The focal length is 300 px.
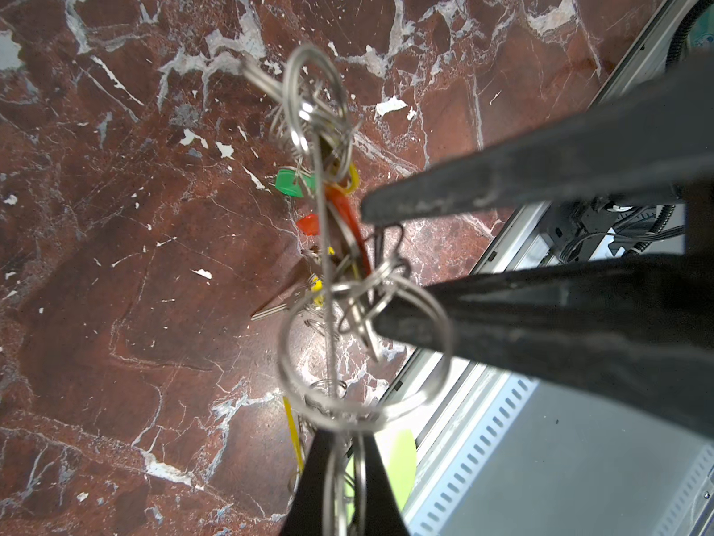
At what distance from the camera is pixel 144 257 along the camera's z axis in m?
0.199

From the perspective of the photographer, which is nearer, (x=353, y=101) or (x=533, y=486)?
(x=353, y=101)

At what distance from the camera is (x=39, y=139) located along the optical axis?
173 millimetres

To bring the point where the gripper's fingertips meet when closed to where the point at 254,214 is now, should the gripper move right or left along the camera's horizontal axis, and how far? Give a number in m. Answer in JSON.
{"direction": "left", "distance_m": 0.072}

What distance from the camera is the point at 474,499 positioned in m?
0.319

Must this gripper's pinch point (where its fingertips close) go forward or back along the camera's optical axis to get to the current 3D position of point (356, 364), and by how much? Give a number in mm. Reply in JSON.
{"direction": "forward", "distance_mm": 166}

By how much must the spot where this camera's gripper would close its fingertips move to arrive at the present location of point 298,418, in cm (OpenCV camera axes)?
(-4.4, 6.5, 15.3)

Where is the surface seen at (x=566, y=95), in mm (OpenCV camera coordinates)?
(206, -159, 305)

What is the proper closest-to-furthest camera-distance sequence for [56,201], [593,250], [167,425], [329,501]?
[329,501] < [56,201] < [167,425] < [593,250]

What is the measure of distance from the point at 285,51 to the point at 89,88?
0.415 feet

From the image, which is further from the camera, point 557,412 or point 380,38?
point 557,412

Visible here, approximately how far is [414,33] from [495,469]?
0.397 m

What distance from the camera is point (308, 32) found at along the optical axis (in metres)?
0.219

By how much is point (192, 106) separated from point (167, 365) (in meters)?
0.170

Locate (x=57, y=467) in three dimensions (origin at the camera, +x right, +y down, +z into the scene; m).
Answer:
(-0.202, 0.126, 0.195)

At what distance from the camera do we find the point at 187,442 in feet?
0.724

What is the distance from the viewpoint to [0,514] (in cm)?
18.7

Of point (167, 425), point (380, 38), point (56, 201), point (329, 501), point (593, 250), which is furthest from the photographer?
point (593, 250)

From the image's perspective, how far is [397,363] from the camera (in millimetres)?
275

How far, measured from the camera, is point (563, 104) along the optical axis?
0.999 ft

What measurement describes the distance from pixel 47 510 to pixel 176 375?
4.47 inches

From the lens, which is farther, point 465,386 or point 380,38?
point 465,386

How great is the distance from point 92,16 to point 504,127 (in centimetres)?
31.8

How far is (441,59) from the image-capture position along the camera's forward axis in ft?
0.840

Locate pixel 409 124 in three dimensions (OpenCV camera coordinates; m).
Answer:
(0.043, -0.112, 0.253)

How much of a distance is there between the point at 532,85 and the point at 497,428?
0.319m

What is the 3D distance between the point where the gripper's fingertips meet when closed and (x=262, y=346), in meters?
0.154
